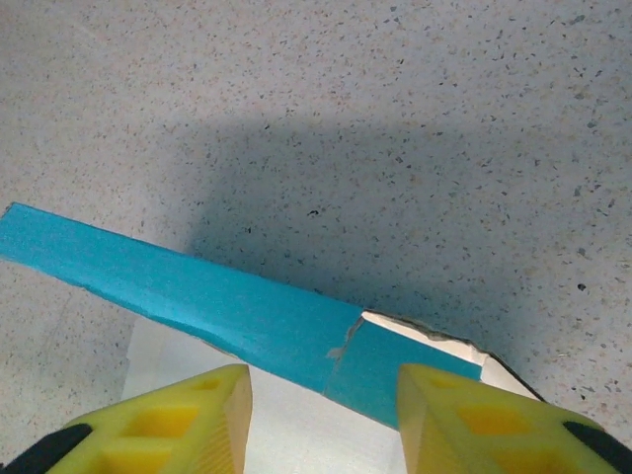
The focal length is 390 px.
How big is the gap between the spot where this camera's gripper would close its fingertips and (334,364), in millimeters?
30

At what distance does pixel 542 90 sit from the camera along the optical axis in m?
0.215

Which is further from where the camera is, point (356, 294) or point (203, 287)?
point (356, 294)

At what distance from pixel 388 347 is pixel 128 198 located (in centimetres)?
30.0

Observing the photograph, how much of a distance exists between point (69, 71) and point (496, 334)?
466 mm

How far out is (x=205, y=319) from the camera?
13.8 cm

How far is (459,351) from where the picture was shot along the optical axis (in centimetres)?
11.7

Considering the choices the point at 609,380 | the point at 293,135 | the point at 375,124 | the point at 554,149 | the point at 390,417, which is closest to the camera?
the point at 390,417

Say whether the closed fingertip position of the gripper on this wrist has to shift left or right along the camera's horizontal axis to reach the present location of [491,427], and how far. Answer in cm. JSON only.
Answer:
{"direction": "right", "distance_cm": 3.1}

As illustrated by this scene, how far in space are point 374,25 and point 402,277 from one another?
17.2 centimetres

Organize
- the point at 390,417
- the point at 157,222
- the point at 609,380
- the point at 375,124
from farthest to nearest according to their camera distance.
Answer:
the point at 157,222 → the point at 375,124 → the point at 609,380 → the point at 390,417

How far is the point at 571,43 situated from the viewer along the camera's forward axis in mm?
211

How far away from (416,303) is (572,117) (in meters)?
0.133

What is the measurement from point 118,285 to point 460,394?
0.132m

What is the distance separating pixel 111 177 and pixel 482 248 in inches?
12.67

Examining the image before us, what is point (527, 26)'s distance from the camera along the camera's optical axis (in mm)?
222

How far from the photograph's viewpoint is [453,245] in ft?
0.737

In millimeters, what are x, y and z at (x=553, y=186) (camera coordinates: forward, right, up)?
(207, 127, 30)

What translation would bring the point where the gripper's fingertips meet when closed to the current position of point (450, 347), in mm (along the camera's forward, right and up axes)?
(24, 39, 2)

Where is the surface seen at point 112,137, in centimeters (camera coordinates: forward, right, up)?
(36.1, -19.3, 9.7)

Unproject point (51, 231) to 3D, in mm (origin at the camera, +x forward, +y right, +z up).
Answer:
(174, -121, 4)

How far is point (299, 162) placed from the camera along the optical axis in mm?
274

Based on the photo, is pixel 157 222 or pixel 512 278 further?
pixel 157 222

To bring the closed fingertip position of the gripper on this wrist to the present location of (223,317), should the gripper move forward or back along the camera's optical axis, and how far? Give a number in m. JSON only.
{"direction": "forward", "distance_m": 0.044}

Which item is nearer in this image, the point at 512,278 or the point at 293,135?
the point at 512,278

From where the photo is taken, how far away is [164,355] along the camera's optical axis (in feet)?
0.997

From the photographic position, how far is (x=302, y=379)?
123 millimetres
